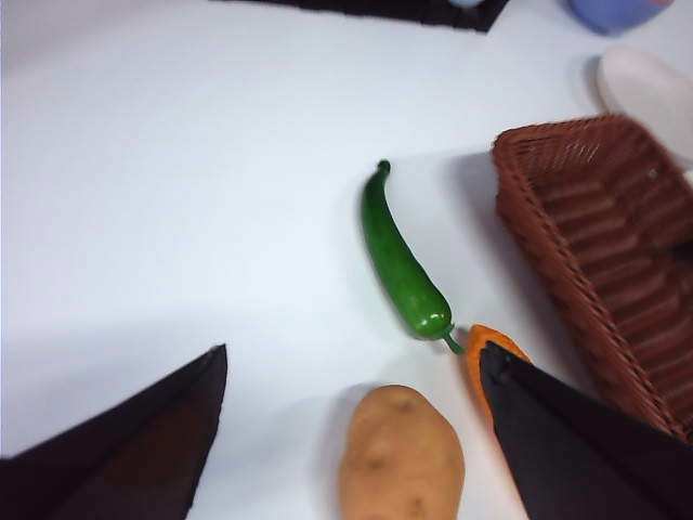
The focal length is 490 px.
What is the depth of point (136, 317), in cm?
29.8
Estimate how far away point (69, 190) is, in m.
0.32
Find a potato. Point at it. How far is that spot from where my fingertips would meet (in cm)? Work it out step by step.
Where the fingertips would meet: pixel (354, 360), depth ≈ 13.3 cm
Potato: pixel (403, 456), depth ≈ 23.9 cm
Forward = object depth − fingertip depth = 23.9 − 13.3 = 10.6 cm
Right of the fingertips ≈ 2.4 cm
Down from the fingertips ≈ 6.8 cm
Straight-line distance = √(forward² + right² + down²) = √(10.6² + 2.4² + 6.8²) = 12.8 cm
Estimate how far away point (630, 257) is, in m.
0.43
